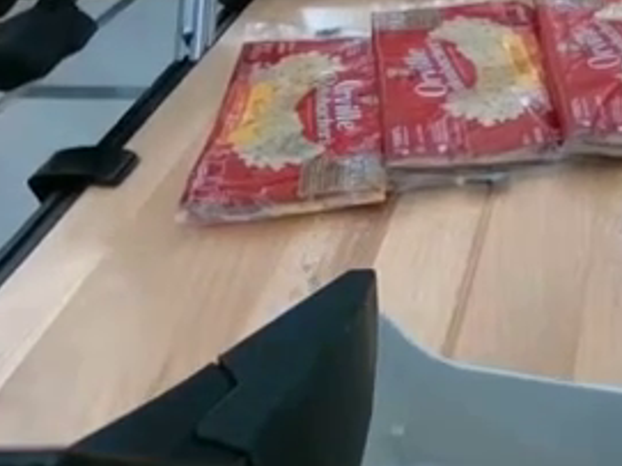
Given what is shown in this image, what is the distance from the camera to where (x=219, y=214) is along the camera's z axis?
374 mm

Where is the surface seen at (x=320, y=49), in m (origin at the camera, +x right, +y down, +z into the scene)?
(0.006, -0.115, 0.465)

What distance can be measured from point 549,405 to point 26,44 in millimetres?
305

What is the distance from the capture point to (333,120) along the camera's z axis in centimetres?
40.2

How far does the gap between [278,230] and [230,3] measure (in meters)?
0.263

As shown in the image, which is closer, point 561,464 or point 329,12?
point 561,464

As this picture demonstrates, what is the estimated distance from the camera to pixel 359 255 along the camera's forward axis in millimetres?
339

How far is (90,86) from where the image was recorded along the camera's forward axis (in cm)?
235.9

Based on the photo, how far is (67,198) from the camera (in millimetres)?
434

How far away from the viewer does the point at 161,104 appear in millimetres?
485

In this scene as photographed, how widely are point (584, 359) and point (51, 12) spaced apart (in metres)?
0.307

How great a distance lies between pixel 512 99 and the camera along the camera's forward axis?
373 mm

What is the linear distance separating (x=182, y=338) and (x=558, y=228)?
16.9 cm

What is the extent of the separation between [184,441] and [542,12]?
41.2cm

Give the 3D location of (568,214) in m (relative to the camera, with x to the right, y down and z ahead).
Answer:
(0.116, -0.008, 0.321)

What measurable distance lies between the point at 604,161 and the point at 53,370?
262mm

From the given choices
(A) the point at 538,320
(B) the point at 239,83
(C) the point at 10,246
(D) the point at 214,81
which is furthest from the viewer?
(D) the point at 214,81

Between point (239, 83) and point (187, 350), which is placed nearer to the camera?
point (187, 350)

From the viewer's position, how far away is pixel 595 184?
1.081 ft

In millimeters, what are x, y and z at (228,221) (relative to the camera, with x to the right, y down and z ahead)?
(-39, -6, 380)

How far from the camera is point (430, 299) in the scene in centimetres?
30.9

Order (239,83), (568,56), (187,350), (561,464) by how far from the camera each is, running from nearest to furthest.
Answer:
(561,464) < (187,350) < (568,56) < (239,83)

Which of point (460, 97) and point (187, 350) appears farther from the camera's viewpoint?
point (460, 97)
